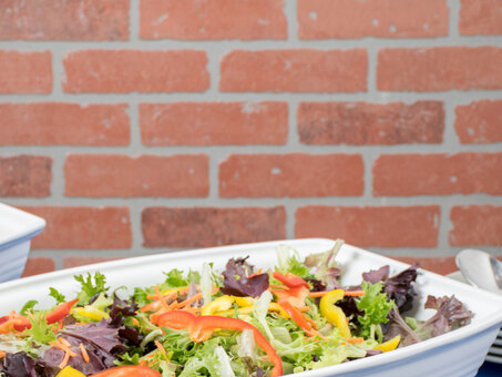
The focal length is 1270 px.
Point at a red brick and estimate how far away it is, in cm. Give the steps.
Pixel: (372, 14)
Edges: (297, 16), (448, 13)
Apparent size = sqrt((448 - 297)**2 + (16 - 13)**2) = 151 px
Real size ~ 20.4 cm
Depth = focal length * real size / apparent size = 1270 * 20.4 / 151 = 171.6 cm
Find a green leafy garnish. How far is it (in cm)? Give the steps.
Pixel: (372, 307)
Edges: (367, 336), (378, 282)
Apparent size = sqrt((378 - 367)**2 + (336 - 282)**2) = 55 px
Real size ~ 4.3 cm
Depth = focal length * real size / apparent size = 1270 * 4.3 / 55 = 99.3 cm
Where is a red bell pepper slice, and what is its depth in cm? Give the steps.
Pixel: (212, 325)
Edges: (157, 315), (279, 356)
Apparent size = sqrt((279 - 157)**2 + (356 - 315)**2) = 129 px
Real size ~ 9.3 cm
Depth = focal length * real size / apparent size = 1270 * 9.3 / 129 = 91.6 cm
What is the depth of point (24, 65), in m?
1.736
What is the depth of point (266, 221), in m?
1.795
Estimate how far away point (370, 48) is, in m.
1.738
